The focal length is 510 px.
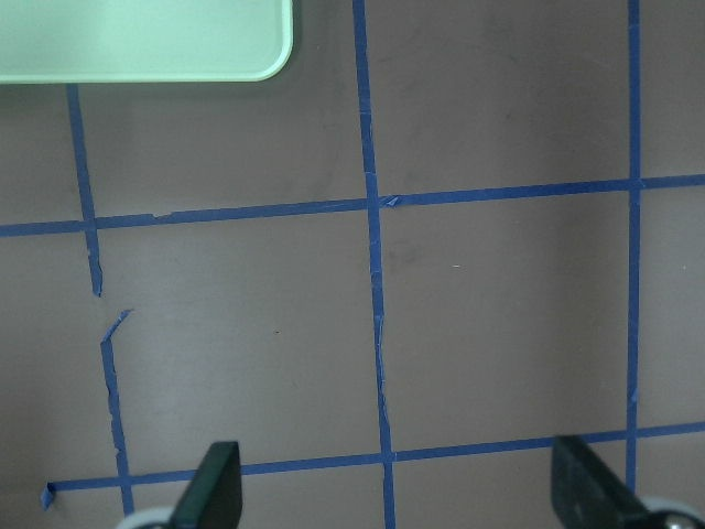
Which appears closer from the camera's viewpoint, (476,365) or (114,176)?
(114,176)

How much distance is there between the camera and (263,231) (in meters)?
0.447

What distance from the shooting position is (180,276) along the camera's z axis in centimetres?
44.8

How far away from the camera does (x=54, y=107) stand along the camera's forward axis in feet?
1.392

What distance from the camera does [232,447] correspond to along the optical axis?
0.141 m

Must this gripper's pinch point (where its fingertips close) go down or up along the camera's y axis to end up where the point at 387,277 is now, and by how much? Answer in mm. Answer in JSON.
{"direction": "up", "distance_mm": 48}

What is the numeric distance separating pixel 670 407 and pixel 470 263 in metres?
0.244

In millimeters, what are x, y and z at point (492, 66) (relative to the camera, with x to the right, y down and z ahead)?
(119, -171, 438)

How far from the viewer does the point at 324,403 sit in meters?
0.471

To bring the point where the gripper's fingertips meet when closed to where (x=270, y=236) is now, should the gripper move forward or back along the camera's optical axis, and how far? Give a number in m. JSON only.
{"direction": "forward", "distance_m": 0.288}

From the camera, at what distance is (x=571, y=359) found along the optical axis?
478 mm

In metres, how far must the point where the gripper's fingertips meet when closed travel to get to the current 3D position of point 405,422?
0.332

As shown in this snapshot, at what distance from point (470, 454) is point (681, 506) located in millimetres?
223

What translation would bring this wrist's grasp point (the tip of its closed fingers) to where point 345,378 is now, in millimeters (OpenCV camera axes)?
(-20, 45, 309)

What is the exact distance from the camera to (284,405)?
0.469m

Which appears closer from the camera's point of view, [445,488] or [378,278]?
[378,278]

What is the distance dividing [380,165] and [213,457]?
1.133 ft

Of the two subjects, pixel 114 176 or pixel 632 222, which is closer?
pixel 114 176

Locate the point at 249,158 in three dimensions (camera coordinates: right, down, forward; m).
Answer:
(-0.089, -0.093, 0.438)

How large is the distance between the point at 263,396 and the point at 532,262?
0.273 meters

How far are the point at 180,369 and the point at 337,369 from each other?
0.465 feet

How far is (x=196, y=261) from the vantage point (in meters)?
0.448

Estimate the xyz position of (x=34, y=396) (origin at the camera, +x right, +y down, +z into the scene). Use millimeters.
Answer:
(-286, 116, 456)

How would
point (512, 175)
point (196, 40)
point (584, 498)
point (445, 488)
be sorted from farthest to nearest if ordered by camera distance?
point (445, 488), point (512, 175), point (196, 40), point (584, 498)

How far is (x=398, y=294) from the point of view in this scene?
0.461 m

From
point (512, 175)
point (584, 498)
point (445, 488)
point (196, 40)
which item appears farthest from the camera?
point (445, 488)

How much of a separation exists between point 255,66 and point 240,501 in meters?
0.369
